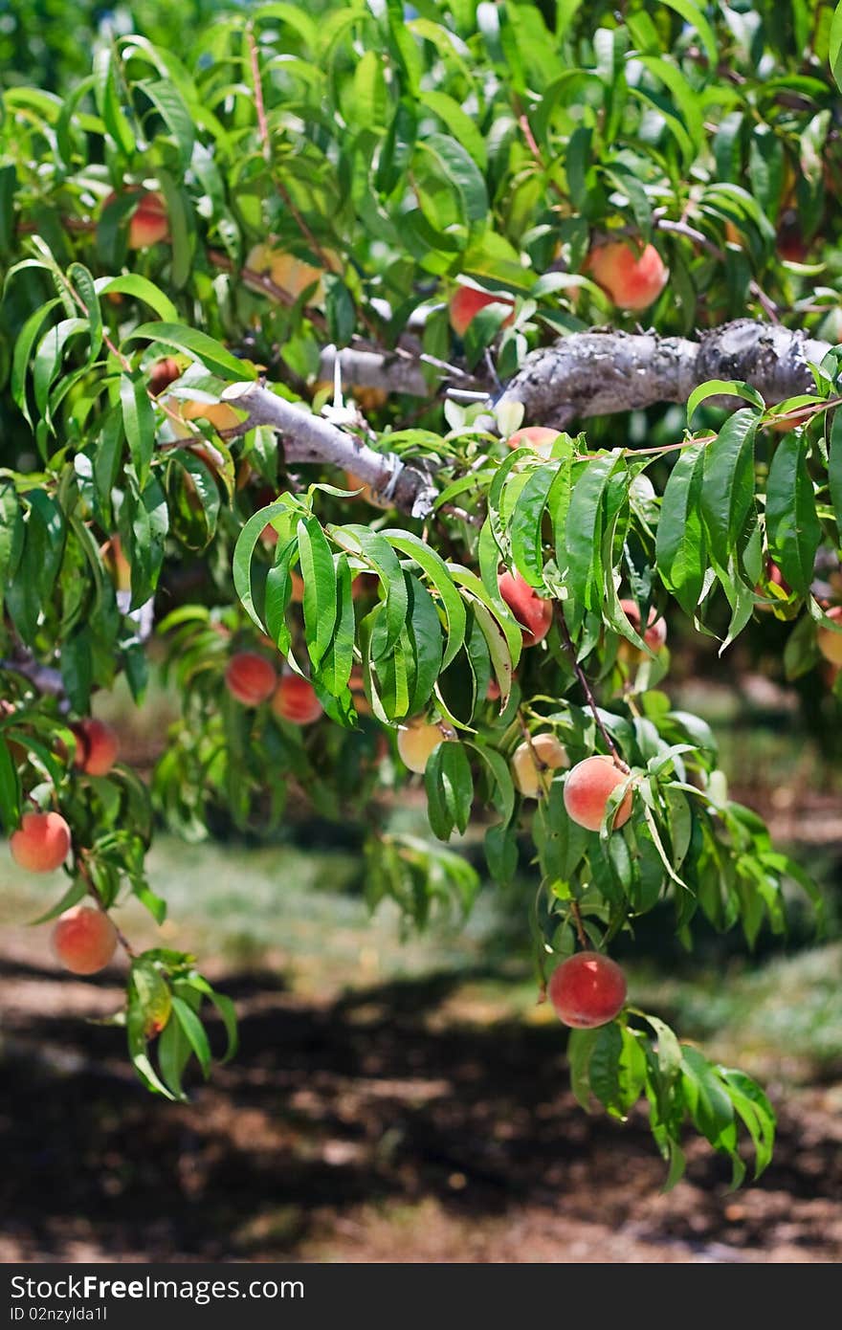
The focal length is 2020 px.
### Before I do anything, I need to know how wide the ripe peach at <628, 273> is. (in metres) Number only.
0.06

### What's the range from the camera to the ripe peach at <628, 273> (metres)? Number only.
1.85

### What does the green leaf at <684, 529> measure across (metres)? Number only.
0.03

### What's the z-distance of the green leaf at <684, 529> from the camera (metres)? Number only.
1.39

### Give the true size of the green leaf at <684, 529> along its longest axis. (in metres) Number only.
0.11

